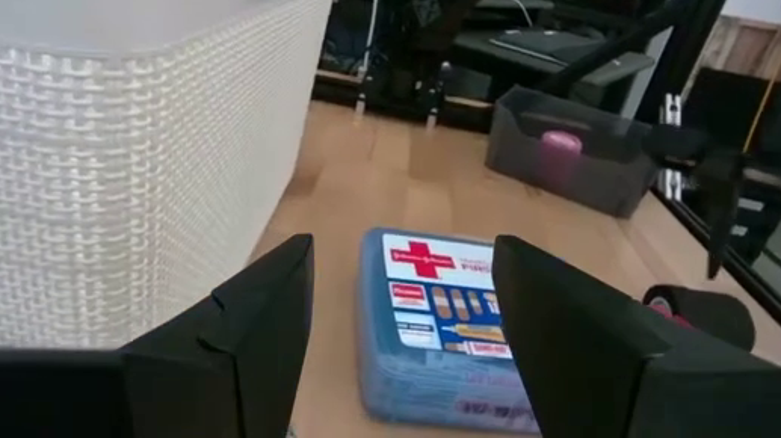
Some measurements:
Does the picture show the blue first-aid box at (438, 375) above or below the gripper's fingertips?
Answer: below
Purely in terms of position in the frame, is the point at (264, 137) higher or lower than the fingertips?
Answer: higher
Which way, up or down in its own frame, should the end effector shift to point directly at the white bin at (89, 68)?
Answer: up
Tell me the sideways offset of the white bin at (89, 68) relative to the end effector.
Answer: 3.1 inches to the left
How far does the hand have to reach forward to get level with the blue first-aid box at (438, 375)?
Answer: 4.4 inches
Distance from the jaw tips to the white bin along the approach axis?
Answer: 1.3 inches
